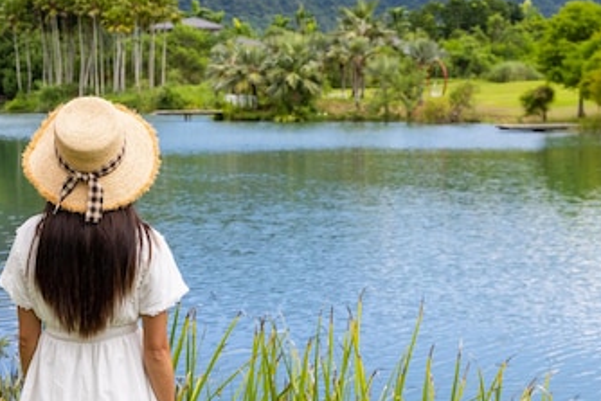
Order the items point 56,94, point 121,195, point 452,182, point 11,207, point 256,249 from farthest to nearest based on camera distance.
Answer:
point 56,94 → point 452,182 → point 11,207 → point 256,249 → point 121,195

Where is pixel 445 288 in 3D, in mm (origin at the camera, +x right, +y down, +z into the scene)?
(1648, 1005, 12979)

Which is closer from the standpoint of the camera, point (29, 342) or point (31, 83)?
point (29, 342)

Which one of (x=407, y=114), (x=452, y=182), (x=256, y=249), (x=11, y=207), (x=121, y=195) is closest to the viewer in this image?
(x=121, y=195)

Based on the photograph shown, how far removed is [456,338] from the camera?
34.3 ft

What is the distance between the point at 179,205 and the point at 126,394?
18.0 meters

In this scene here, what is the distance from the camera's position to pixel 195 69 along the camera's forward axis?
255 feet

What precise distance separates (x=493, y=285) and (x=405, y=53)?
49.6 meters

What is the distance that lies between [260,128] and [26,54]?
97.0 feet

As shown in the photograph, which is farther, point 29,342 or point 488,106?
point 488,106

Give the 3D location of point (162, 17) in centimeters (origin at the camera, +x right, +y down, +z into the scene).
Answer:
(-797, -1063, 6531)

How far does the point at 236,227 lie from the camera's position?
1796 centimetres

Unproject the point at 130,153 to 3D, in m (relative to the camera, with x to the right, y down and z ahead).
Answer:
(-0.46, -0.13, 3.06)

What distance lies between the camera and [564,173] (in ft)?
89.2

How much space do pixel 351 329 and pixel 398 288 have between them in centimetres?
835

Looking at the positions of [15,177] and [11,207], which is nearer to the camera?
[11,207]

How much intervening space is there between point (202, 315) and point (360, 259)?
4286 mm

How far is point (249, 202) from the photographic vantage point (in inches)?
851

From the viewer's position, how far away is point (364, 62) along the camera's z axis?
6075 cm

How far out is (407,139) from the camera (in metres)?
41.1

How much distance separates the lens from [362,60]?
6053cm

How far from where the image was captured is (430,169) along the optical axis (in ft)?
94.1

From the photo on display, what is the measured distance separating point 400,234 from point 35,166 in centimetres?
1450
